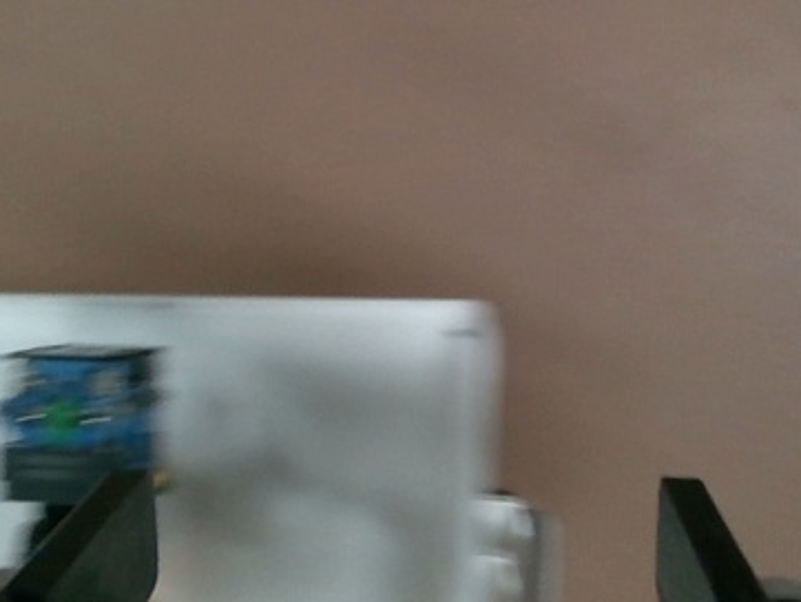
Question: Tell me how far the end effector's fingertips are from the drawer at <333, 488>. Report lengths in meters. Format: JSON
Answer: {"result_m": 0.098}

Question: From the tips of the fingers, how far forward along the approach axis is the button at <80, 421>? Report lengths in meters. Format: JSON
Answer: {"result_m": 0.055}

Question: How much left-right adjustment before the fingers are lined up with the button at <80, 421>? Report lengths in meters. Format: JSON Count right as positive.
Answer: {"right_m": -0.088}

